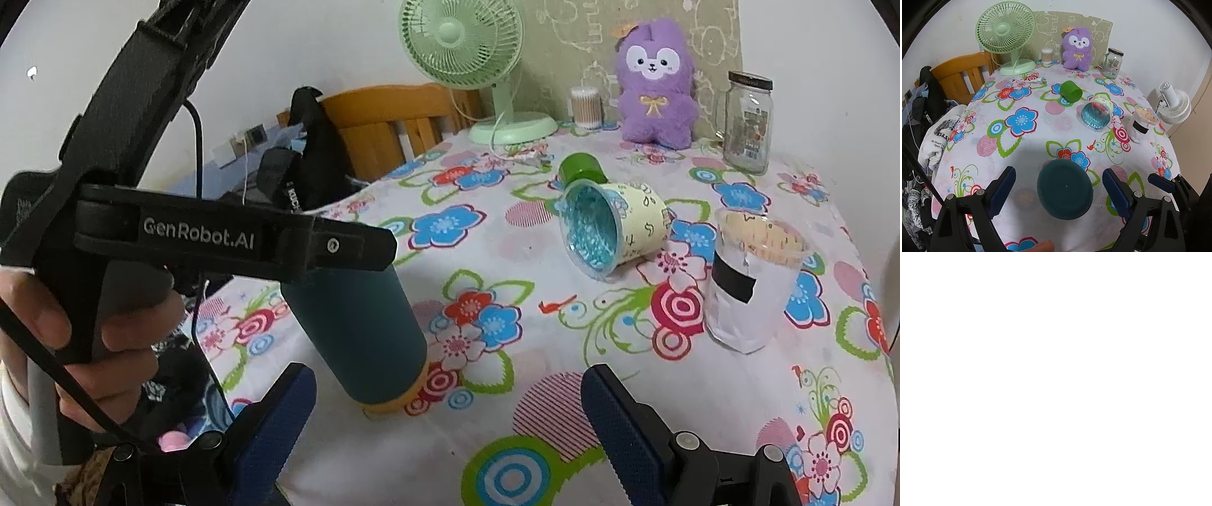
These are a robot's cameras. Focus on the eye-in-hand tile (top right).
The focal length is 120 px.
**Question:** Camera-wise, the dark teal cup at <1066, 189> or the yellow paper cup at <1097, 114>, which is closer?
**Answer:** The dark teal cup, it seems.

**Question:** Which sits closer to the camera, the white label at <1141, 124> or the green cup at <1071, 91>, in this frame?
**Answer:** Pretty sure it's the white label.

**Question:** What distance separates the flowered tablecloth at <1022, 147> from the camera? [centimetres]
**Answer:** 24.2 cm from the camera.

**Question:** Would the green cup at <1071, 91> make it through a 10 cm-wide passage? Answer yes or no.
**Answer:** Yes.

